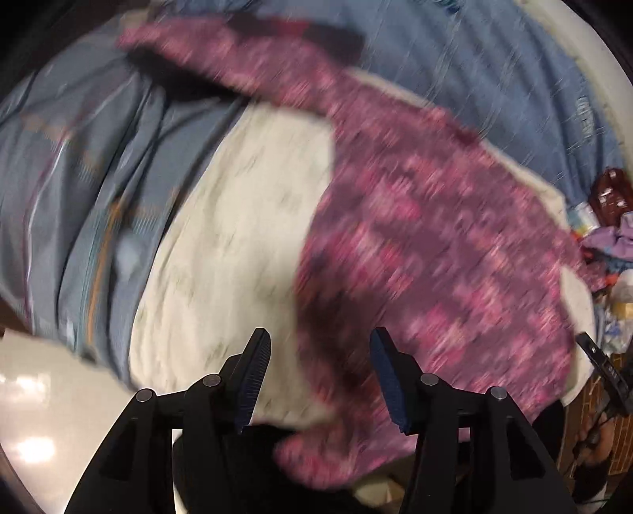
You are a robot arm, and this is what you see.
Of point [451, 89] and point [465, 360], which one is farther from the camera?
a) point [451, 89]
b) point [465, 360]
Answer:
a)
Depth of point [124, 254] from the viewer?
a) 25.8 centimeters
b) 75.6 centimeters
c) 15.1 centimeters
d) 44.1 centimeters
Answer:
c)
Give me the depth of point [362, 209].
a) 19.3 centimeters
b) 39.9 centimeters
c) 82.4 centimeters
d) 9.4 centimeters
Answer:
a)
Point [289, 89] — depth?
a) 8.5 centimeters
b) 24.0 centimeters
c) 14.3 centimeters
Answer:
b)
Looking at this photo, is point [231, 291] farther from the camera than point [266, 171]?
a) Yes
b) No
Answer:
b)
